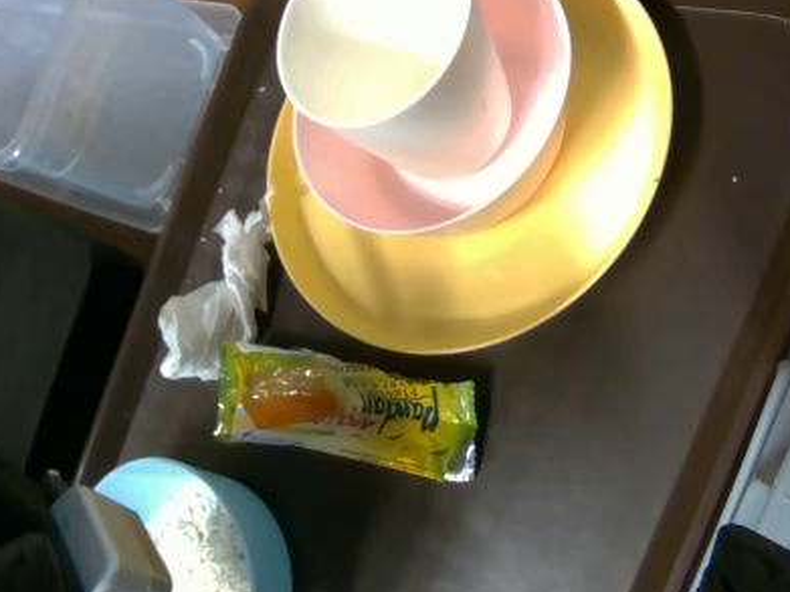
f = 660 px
Considering only straight-line distance, is the white cup more than 0.1 metres from the gripper's fingertips? Reply YES or NO.
=> YES
Which lateral direction should the end effector move to get clear of the green-and-yellow wrapper?
=> right
Determine whether the crumpled tissue must move left or right to become horizontally centred in the image.
=> right
Looking at this photo, which direction (right or left) should the gripper shift to avoid the pale pink bowl @ (x=524, y=110)?
=> left
To get the white cup to the green-and-yellow wrapper, which way does it have to go in the frame: down or up?
=> down
relative to the green-and-yellow wrapper, is the pale pink bowl @ (x=524, y=110) down or up in the photo
=> up
In the image, to move the green-and-yellow wrapper to the crumpled tissue, is the direction down or up?
=> up
